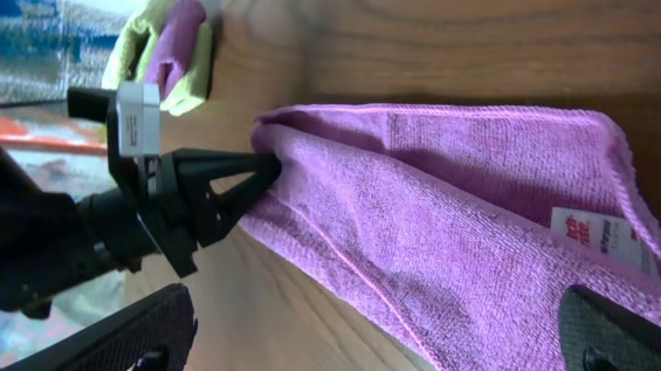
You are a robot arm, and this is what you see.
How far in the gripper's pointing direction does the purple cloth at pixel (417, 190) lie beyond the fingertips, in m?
0.093 m
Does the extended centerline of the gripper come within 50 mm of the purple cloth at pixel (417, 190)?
yes
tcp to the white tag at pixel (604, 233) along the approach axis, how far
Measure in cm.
4.4 cm
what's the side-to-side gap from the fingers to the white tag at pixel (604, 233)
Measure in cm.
8.4 cm right
